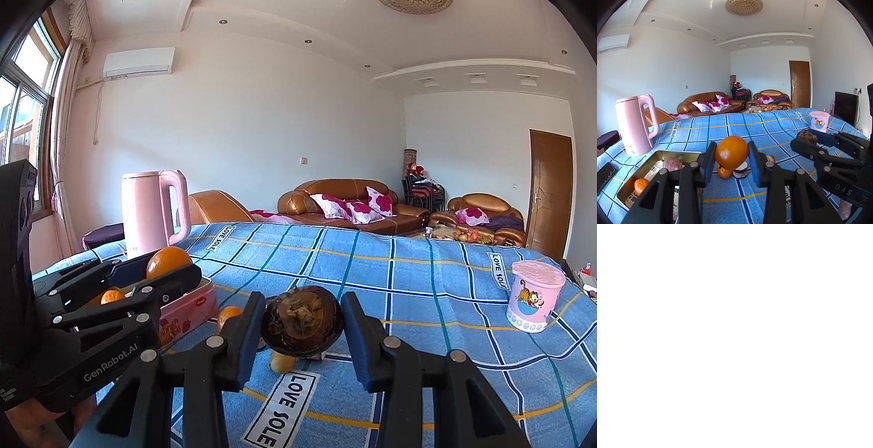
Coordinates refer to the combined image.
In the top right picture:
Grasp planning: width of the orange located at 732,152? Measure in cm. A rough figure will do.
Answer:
4
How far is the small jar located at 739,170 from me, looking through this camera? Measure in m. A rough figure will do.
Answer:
0.19
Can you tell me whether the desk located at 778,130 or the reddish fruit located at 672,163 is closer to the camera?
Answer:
reddish fruit
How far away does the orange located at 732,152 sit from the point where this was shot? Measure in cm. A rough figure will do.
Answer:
10
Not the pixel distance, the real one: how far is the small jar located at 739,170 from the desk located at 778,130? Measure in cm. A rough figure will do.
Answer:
28
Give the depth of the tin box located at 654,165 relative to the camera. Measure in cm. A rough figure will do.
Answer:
21
